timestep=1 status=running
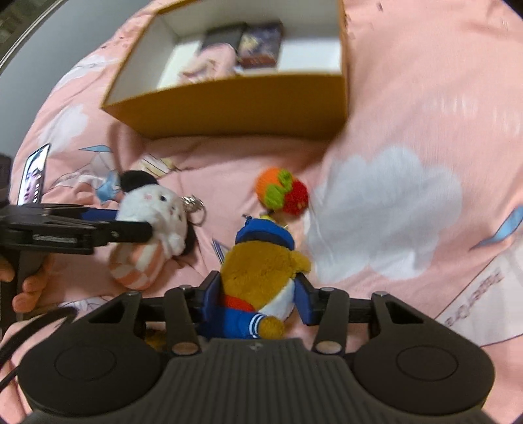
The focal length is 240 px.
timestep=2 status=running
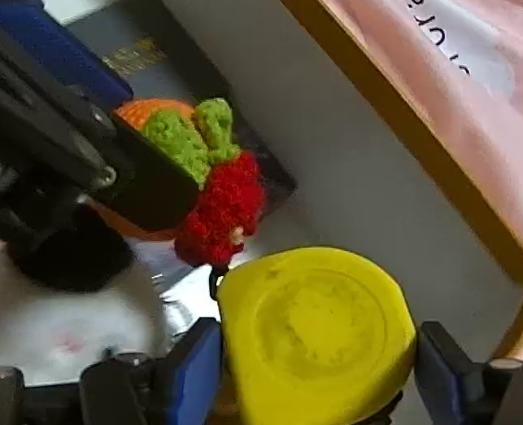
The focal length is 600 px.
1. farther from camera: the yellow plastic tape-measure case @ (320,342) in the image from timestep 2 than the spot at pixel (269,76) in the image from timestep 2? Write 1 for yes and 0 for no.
0
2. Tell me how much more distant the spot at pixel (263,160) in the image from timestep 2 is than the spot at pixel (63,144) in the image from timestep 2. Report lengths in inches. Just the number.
8.3
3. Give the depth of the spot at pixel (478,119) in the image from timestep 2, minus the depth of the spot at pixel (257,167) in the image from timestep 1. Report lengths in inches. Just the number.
3.9
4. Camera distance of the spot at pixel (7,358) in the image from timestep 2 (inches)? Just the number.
7.1
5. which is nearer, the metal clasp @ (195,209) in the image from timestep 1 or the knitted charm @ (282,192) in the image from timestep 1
knitted charm
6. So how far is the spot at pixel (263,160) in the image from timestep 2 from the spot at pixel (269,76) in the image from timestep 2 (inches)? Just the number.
1.7
